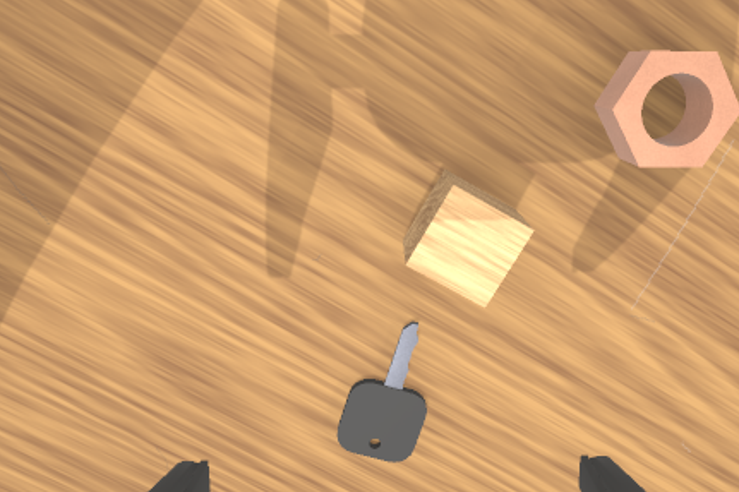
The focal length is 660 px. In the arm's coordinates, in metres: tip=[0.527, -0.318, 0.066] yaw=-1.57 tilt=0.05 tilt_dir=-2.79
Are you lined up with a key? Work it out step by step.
Key: at (384, 410)
Spot straight below the gripper: (391, 345)
Error right in the image ≈ -0.002 m
Error up in the image ≈ -0.022 m
Image right, in the arm's axes = (cos(yaw), sin(yaw)) = (cos(-1.57), sin(-1.57)) = (0.001, -1.000)
Image up, in the arm's axes = (-sin(yaw), cos(yaw)) = (1.000, 0.001)
Move = error right × image right + error up × image up = -0.002 × (0.001, -1.000) + (-0.022) × (1.000, 0.001) = (-0.022, 0.002) m
New position = tip + move = (0.527, -0.318) + (-0.022, 0.002) = (0.505, -0.316) m
Length of the move = √((-0.022)² + 0.002²) = 0.022 m
Lined up (within 0.02 m)? 0.022 ≥ 0.02, so no
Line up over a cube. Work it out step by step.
Cube: at (465, 239)
Spot straight below the gripper: (391, 345)
Error right in the image ≈ 0.020 m
Error up in the image ≈ 0.044 m
Image right, in the arm's axes = (cos(yaw), sin(yaw)) = (cos(-1.57), sin(-1.57)) = (0.001, -1.000)
Image up, in the arm's axes = (-sin(yaw), cos(yaw)) = (1.000, 0.001)
Move = error right × image right + error up × image up = 0.020 × (0.001, -1.000) + 0.044 × (1.000, 0.001) = (0.044, -0.020) m
New position = tip + move = (0.527, -0.318) + (0.044, -0.020) = (0.571, -0.338) m
Length of the move = √(0.044² + (-0.020)²) = 0.048 m
Lined up already (within 0.02 m)? 0.048 ≥ 0.02, so no
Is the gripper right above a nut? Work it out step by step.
Nut: at (696, 120)
Spot straight below the gripper: (391, 345)
Error right in the image ≈ 0.090 m
Error up in the image ≈ 0.075 m
Image right, in the arm's axes = (cos(yaw), sin(yaw)) = (cos(-1.57), sin(-1.57)) = (0.001, -1.000)
Image up, in the arm's axes = (-sin(yaw), cos(yaw)) = (1.000, 0.001)
Move = error right × image right + error up × image up = 0.090 × (0.001, -1.000) + 0.075 × (1.000, 0.001) = (0.075, -0.090) m
New position = tip + move = (0.527, -0.318) + (0.075, -0.090) = (0.602, -0.408) m
Length of the move = √(0.075² + (-0.090)²) = 0.117 m
Lined up (within 0.02 m)? 0.117 ≥ 0.02, so no
